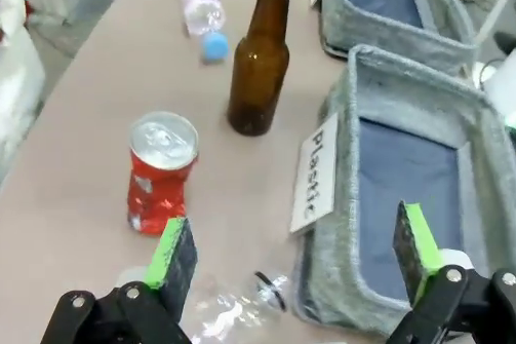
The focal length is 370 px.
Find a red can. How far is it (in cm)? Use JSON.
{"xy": [162, 137], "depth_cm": 27.4}
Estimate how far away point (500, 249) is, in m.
0.31
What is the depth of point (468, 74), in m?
0.48
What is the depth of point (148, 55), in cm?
49.1
